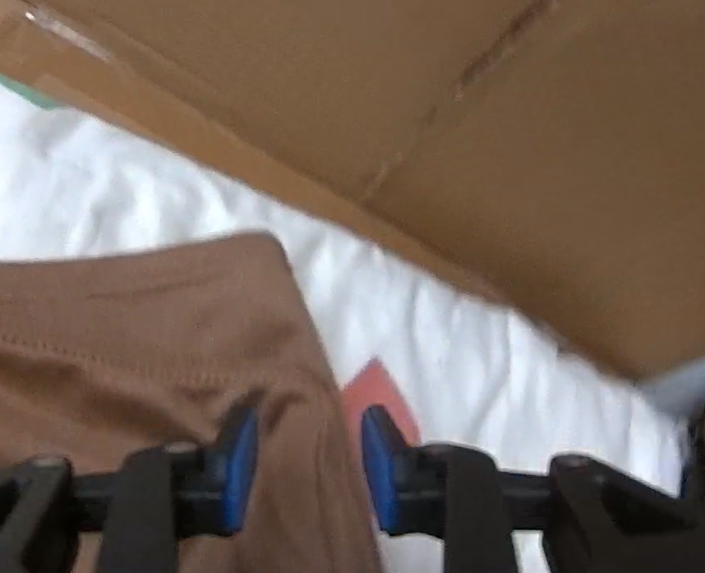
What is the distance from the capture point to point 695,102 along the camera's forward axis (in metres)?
0.21

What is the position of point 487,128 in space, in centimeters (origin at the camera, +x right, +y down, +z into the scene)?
(6.2, -7.1, 26.6)

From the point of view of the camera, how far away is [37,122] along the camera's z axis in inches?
8.91

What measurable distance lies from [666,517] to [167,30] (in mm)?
289

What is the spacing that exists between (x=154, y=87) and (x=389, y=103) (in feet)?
0.40

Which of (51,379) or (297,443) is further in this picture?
(297,443)

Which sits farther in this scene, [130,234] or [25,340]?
[130,234]

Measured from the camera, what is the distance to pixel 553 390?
0.30 metres

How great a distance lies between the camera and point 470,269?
1.110 ft

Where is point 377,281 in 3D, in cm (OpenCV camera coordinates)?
(1.2, -0.2, 28.2)

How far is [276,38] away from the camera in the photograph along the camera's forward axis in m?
0.27

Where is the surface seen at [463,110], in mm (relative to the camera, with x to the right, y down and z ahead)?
(51, -79, 264)

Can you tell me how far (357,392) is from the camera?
0.815 feet

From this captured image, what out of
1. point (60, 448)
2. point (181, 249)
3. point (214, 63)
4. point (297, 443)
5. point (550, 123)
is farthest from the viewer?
point (214, 63)

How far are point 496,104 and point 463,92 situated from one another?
0.01 metres

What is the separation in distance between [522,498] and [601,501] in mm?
14

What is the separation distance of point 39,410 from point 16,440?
1.2cm

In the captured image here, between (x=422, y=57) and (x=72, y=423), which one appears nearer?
(x=72, y=423)

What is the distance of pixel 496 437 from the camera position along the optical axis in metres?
0.27

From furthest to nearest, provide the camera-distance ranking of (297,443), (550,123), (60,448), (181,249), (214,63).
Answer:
(214,63) → (550,123) → (181,249) → (297,443) → (60,448)

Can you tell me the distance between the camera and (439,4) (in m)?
0.23

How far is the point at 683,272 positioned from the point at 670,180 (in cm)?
6.2

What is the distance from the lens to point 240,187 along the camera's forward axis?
273 mm
